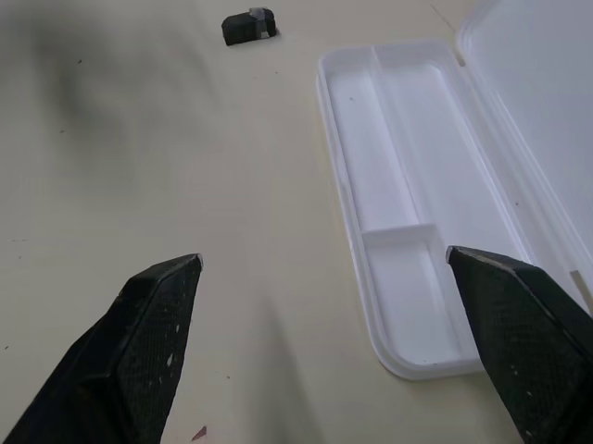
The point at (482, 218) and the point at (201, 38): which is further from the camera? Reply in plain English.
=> The point at (201, 38), I'd say.
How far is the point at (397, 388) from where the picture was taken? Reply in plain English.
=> 0.148 metres.
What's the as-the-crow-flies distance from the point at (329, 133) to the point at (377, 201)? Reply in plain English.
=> Best guess: 0.055 metres.
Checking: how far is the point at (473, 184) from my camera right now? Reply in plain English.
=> It's about 0.202 metres away.
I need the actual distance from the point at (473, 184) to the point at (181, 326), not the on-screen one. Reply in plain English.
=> I'd say 0.179 metres.
